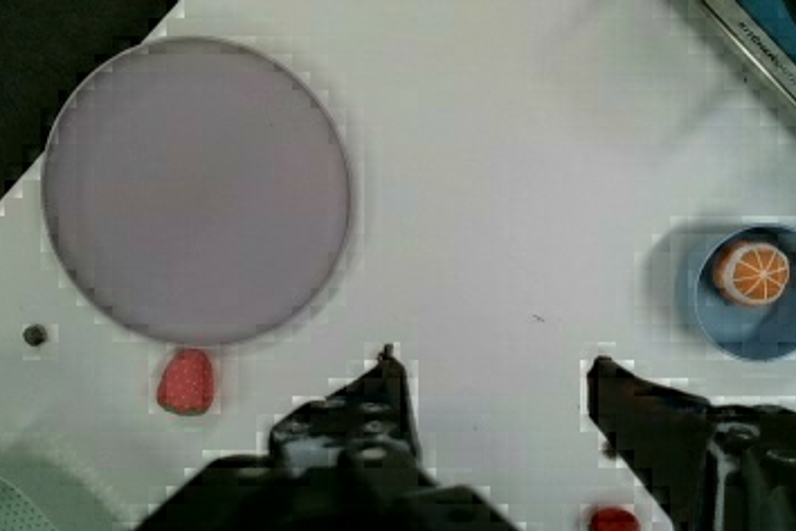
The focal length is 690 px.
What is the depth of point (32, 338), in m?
0.55
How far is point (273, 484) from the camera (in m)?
0.10
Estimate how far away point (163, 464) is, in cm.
55.1
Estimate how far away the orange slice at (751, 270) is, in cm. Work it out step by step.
True size ≈ 4.6 cm
Endpoints: (751, 244), (751, 304)
Size in pixels = 304 - 244 = 60 px
Distance = focal length · true size / size in pixels = 690 · 4.6 / 60 = 52.9 cm
